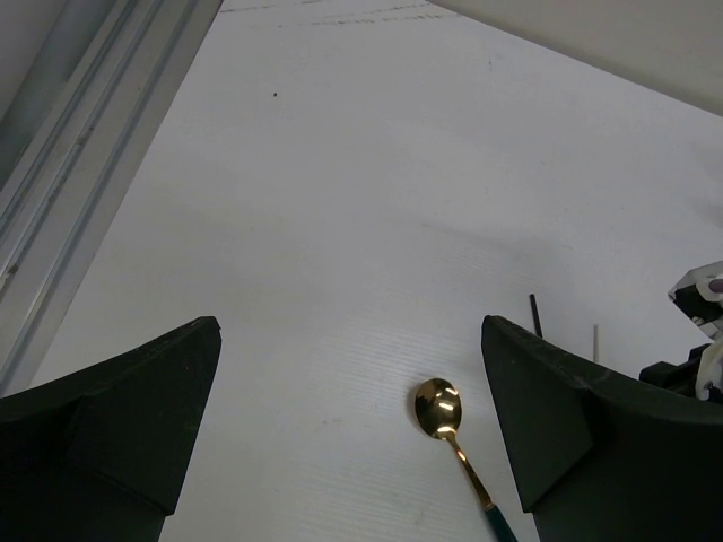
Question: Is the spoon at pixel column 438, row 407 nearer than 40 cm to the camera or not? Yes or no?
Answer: yes

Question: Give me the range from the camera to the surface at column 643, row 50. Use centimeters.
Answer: 53.0 cm

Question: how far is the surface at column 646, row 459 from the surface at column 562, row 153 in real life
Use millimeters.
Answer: 482 mm

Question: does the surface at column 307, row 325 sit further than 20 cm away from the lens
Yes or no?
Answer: yes

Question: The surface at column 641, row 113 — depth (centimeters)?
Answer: 53.8 cm

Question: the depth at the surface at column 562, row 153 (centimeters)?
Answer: 48.1 cm

